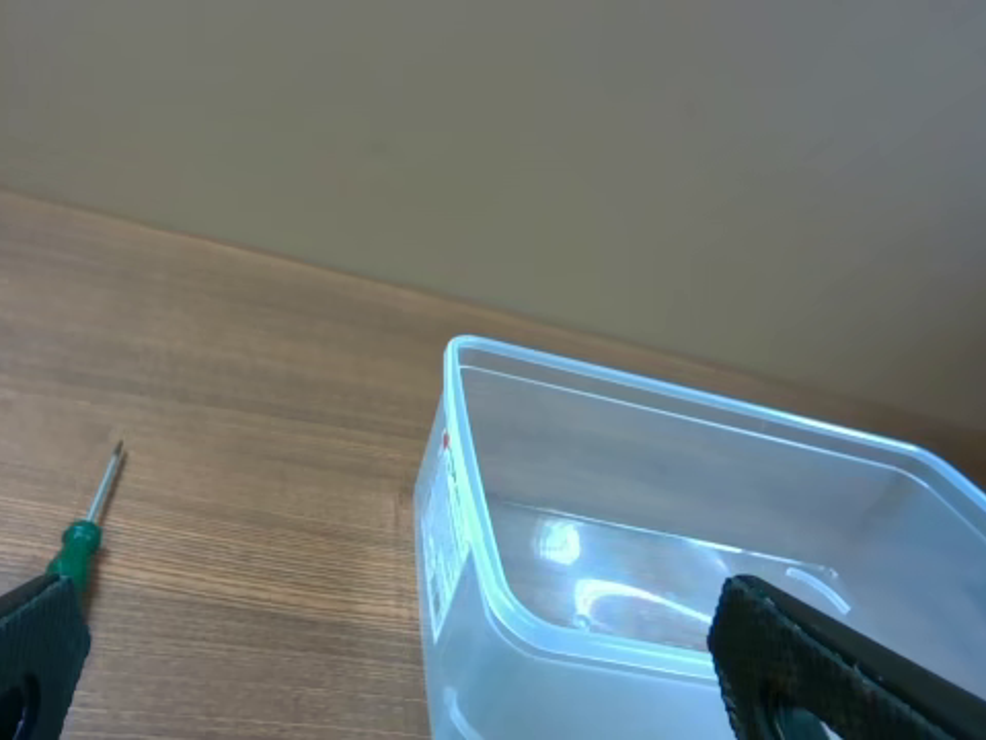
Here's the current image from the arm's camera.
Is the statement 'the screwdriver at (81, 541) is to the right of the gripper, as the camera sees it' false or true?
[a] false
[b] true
[a] false
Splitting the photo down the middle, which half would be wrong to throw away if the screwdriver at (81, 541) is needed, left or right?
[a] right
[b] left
[b] left
